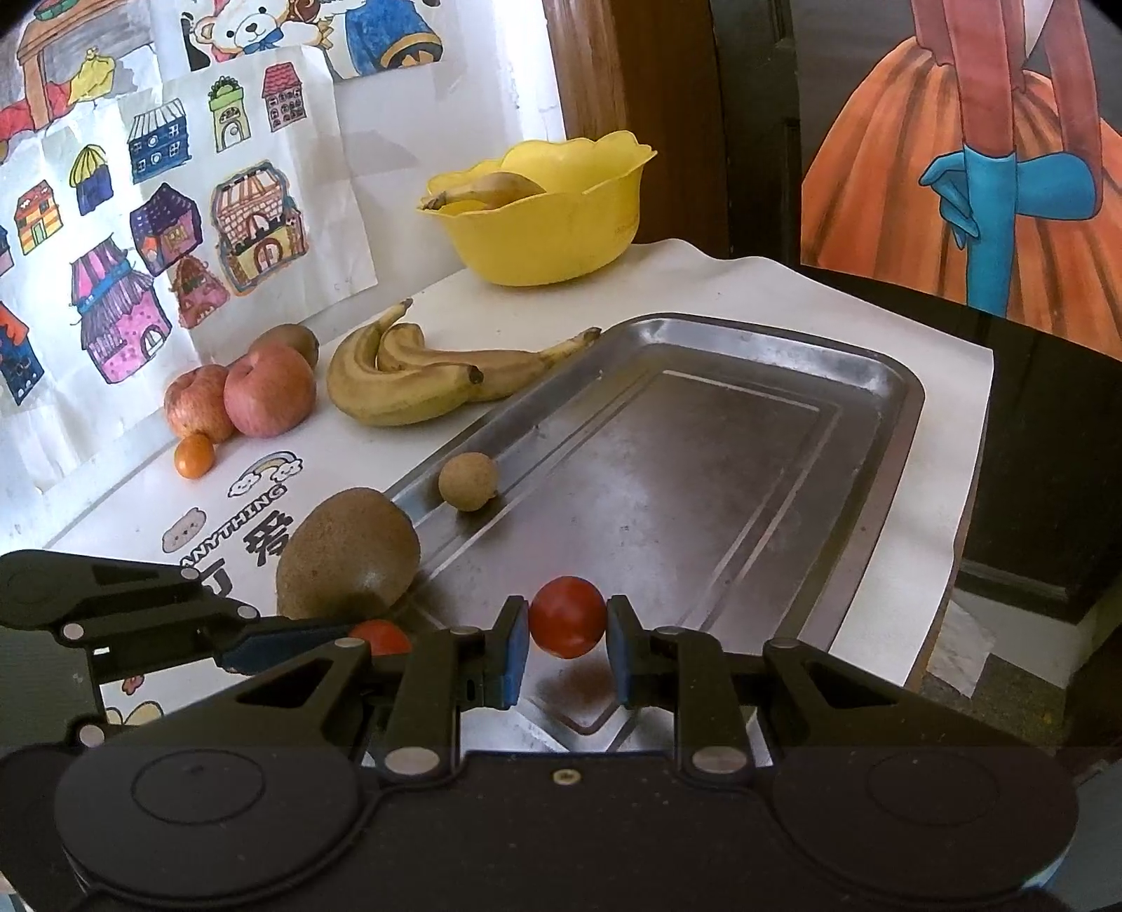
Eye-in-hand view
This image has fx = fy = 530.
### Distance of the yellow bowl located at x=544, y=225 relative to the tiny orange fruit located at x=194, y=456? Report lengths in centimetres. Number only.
31.2

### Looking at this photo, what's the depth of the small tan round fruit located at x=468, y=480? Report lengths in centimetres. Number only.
23.6

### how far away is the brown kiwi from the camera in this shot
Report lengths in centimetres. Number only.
18.4

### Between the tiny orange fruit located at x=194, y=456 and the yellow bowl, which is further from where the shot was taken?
yellow bowl

